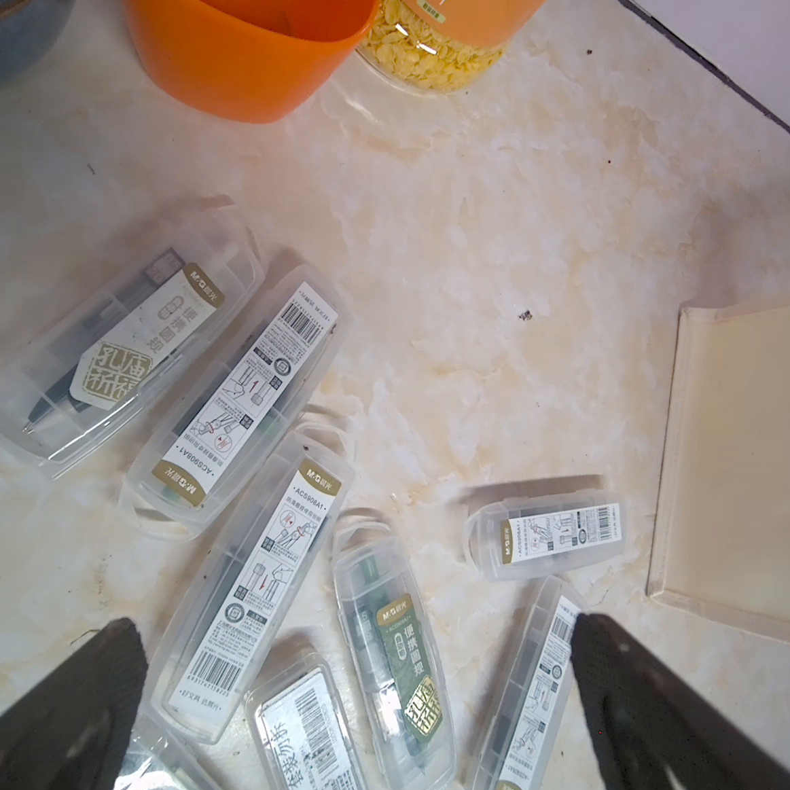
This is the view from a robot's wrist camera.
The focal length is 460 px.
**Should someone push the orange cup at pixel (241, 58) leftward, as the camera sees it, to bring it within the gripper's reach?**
No

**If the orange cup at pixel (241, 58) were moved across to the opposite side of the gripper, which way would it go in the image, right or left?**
Right

